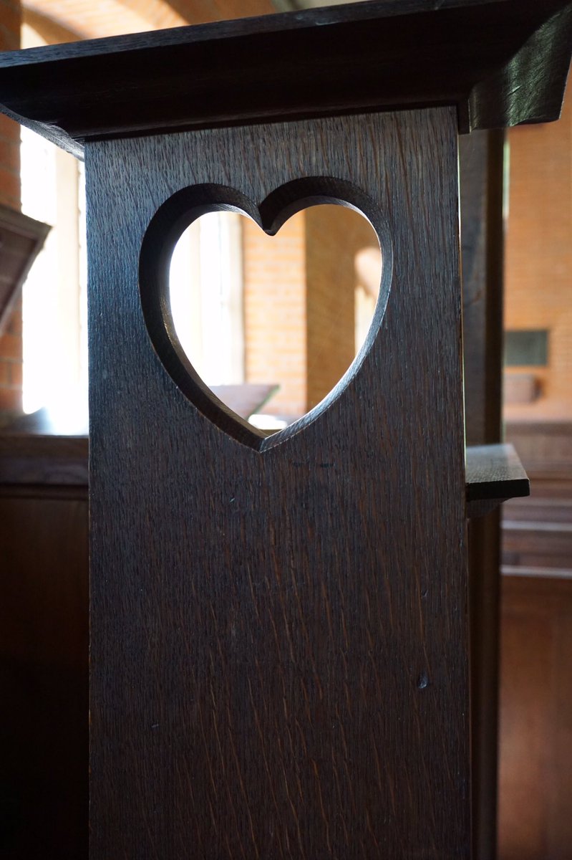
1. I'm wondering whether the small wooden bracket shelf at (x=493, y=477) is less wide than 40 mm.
No
